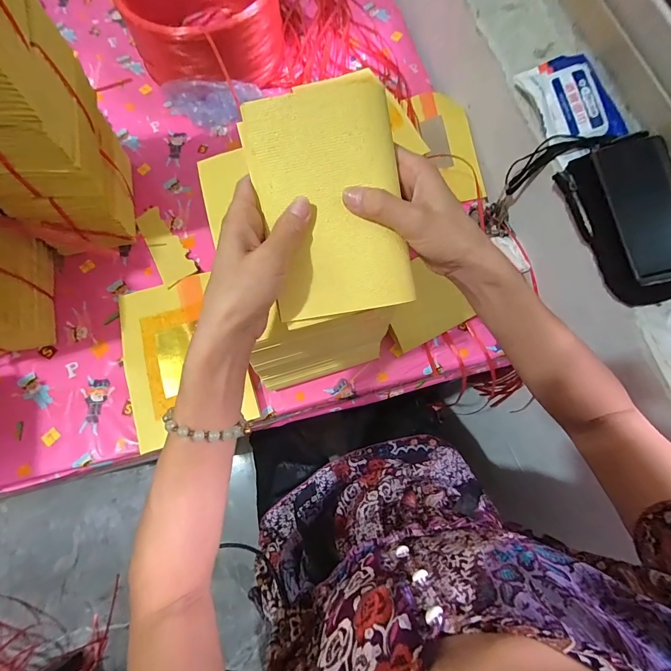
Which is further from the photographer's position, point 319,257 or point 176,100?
point 176,100

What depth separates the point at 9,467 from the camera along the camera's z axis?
468 millimetres

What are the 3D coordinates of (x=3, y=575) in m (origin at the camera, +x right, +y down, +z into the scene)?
(-0.976, 0.705, 1.037)

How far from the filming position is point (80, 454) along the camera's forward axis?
0.479m

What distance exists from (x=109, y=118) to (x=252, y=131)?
562 millimetres

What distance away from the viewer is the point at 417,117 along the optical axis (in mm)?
629

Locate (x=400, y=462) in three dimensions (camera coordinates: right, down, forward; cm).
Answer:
(11.1, 21.7, 60.2)

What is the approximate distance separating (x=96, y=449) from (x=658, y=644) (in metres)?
0.576

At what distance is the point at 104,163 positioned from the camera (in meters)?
0.489

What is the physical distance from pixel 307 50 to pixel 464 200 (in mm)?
440

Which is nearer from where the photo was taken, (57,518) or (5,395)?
(5,395)

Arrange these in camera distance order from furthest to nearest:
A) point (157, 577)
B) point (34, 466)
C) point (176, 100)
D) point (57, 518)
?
point (57, 518) → point (176, 100) → point (34, 466) → point (157, 577)

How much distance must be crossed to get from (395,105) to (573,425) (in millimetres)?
585

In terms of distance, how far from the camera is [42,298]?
0.509 metres

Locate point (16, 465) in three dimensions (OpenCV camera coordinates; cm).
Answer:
(-42.4, 17.3, 46.8)

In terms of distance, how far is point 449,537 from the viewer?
327mm

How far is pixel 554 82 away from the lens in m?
0.461

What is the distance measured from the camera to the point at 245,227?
0.249 metres

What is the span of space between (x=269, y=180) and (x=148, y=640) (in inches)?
13.49

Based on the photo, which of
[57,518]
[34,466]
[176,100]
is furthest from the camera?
[57,518]

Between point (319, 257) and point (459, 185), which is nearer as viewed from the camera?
point (319, 257)

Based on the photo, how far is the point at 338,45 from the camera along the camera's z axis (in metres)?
0.689

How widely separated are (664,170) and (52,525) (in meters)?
1.644
